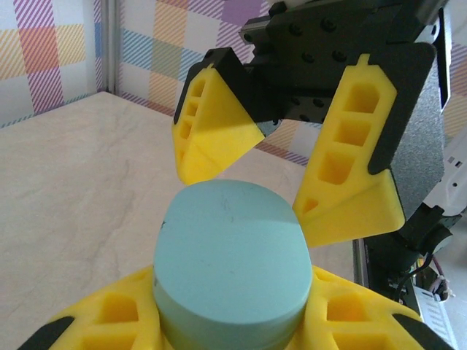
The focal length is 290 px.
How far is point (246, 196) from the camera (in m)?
0.088
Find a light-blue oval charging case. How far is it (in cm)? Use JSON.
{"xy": [232, 264], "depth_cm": 6.4}
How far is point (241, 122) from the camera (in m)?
0.171
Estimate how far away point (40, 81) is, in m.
0.635
